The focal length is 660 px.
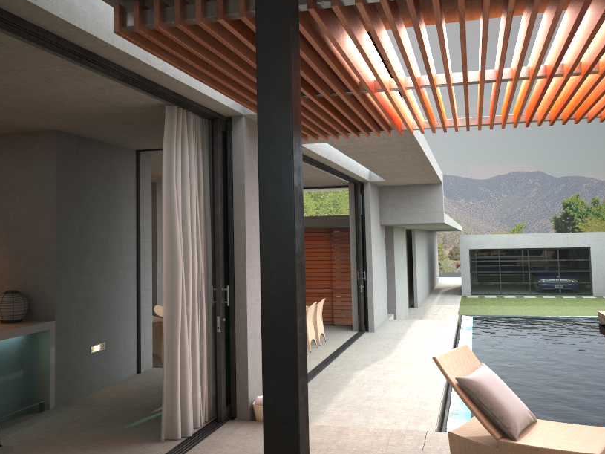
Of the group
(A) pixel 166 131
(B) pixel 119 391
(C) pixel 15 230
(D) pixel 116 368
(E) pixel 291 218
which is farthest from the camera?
(D) pixel 116 368

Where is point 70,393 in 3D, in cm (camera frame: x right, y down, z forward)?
(-254, 181, 721)

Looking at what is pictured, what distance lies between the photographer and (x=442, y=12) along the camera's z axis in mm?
3289

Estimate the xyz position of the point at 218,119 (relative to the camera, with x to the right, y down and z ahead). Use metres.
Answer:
(-0.82, -1.05, 6.35)

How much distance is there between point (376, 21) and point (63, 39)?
1.90 m

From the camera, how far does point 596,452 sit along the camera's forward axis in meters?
4.46

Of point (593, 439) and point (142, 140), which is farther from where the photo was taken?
point (142, 140)

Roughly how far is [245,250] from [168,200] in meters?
1.00

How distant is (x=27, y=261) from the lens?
7061mm

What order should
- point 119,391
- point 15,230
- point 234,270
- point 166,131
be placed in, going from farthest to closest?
point 119,391, point 15,230, point 234,270, point 166,131

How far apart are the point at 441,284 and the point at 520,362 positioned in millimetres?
27283

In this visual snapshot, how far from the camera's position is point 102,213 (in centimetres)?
788

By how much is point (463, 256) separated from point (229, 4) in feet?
94.1

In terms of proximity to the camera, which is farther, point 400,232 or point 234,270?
point 400,232

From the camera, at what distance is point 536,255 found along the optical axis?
2998cm

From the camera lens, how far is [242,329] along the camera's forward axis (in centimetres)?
643

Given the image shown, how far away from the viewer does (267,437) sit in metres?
2.17

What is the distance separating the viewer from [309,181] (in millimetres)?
14137

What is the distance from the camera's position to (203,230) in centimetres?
638

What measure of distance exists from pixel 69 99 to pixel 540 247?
2741 centimetres

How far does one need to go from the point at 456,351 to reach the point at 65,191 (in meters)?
4.46

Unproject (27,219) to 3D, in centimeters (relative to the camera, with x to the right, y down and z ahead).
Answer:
(-299, -8, 707)

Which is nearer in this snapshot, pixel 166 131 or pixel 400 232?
pixel 166 131
